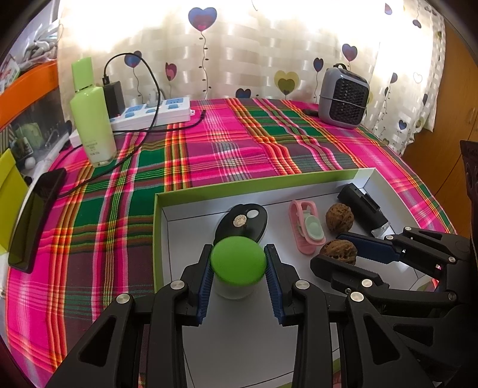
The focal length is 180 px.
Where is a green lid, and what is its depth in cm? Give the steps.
Pixel: (238, 259)
Edges: (210, 261), (266, 261)
Span in the image = 266 - 210 = 56 px
Real span ≈ 3.2 cm
Depth = focal length * real span / span in the image = 180 * 3.2 / 56 = 10.3 cm
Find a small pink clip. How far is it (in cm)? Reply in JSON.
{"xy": [296, 208], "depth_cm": 15.1}
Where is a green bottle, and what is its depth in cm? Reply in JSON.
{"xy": [105, 144], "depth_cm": 18.6}
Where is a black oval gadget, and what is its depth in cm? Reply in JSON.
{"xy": [244, 220], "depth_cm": 13.2}
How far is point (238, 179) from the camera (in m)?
0.193
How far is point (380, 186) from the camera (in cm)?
17.2
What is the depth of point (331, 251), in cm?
12.1
